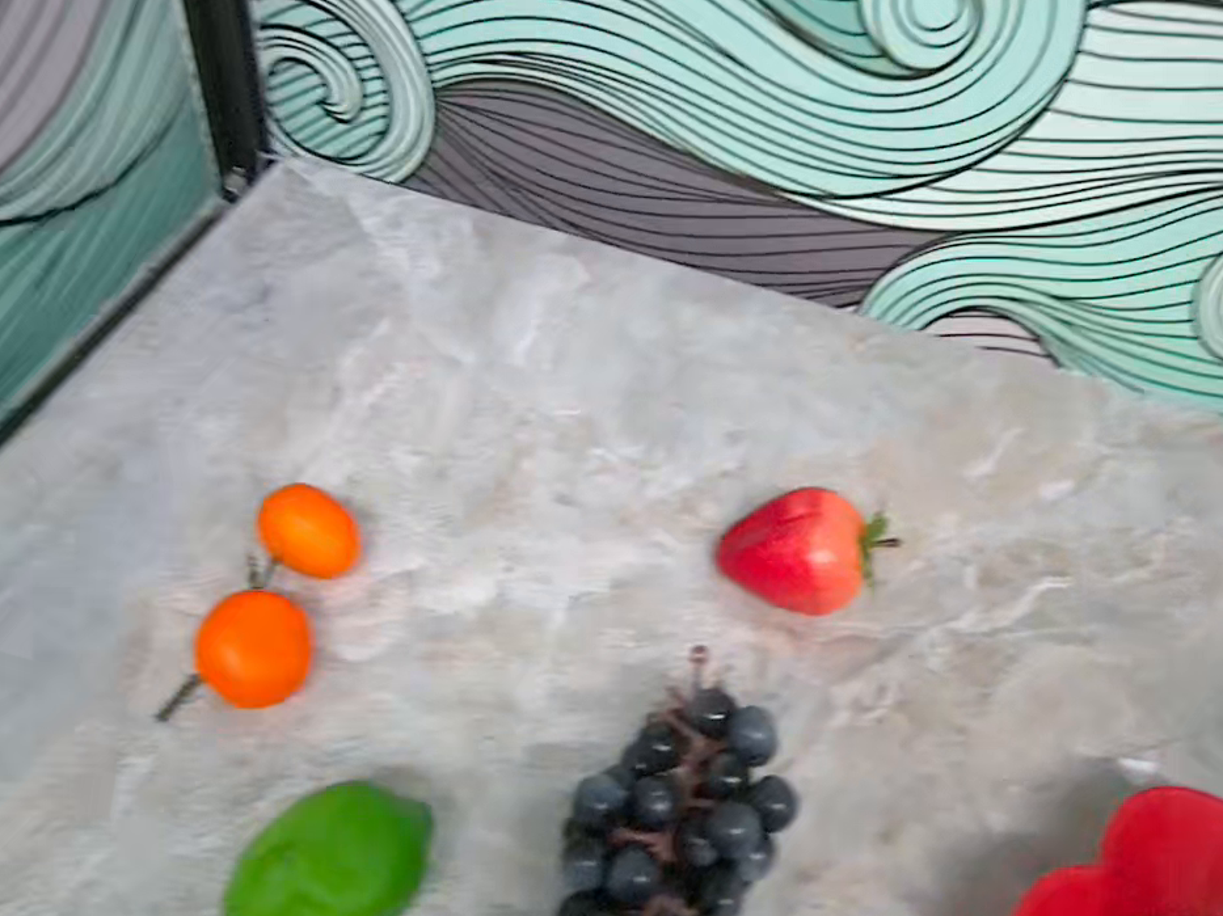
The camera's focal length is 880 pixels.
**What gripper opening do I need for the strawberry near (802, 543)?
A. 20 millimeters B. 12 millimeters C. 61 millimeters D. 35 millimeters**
C

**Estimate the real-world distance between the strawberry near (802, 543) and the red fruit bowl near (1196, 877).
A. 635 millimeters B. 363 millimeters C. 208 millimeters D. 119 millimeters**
C

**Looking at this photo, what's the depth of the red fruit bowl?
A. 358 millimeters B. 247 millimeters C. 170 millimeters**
A

